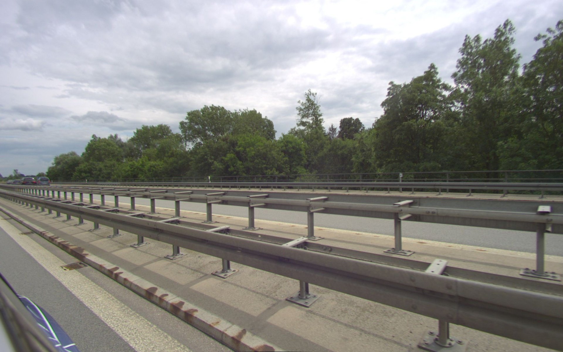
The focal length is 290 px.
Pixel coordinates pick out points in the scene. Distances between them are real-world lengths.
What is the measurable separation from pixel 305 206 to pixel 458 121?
24.8m

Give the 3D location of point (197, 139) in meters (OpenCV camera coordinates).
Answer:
(-17.10, -7.39, 62.70)

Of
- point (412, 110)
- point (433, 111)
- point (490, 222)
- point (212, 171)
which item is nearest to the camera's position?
point (490, 222)

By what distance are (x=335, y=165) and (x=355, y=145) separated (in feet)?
15.9

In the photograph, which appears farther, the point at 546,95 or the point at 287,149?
the point at 287,149

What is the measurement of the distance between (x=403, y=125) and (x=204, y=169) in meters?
31.3

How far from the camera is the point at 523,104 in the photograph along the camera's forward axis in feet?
62.5

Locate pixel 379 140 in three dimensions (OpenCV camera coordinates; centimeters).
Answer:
(1048, -339, 2986)

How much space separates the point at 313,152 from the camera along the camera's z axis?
50159 millimetres

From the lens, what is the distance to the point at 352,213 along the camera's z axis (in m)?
4.41

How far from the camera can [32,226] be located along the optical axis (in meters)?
8.83

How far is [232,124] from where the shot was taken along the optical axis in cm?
6113

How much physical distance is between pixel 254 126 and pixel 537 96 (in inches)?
2337

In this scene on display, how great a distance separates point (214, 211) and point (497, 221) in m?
7.66

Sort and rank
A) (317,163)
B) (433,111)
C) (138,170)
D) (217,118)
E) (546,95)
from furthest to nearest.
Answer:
(138,170) > (217,118) > (317,163) > (433,111) > (546,95)

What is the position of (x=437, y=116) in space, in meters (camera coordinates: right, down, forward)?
(15.83, -5.68, 28.93)

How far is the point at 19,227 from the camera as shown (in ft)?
30.7

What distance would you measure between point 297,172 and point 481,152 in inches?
943

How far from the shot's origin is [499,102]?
2175 centimetres

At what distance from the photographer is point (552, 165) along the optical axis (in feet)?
54.6

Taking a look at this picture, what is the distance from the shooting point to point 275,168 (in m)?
42.6

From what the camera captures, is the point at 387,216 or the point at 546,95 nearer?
the point at 387,216

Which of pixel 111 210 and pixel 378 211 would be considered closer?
pixel 378 211
